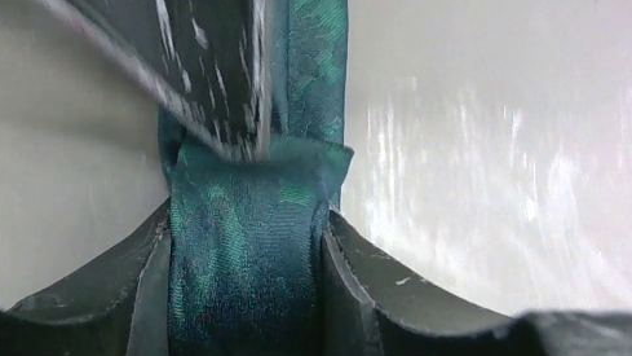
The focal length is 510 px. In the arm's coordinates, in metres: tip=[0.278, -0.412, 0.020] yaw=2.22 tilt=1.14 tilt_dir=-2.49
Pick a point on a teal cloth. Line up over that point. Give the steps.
Teal cloth: at (248, 223)
Spot straight below the gripper: (248, 208)
Offset right in the picture: about 0.001 m
Offset up in the picture: about -0.009 m
Picture right, in the arm's axes = (cos(yaw), sin(yaw)) = (cos(2.22), sin(2.22)) = (-0.605, 0.797)
Picture up, in the arm's axes = (-sin(yaw), cos(yaw)) = (-0.797, -0.605)
Move = offset right * picture right + offset up * picture up = 0.001 * (-0.605, 0.797) + (-0.009) * (-0.797, -0.605) = (0.007, 0.006) m
Target = tip + move = (0.278, -0.412) + (0.007, 0.006) = (0.285, -0.406) m
Length of the move = sqrt(0.007^2 + 0.006^2) = 0.009 m
Lined up before the move (within 0.02 m)? 0.009 < 0.02, so yes
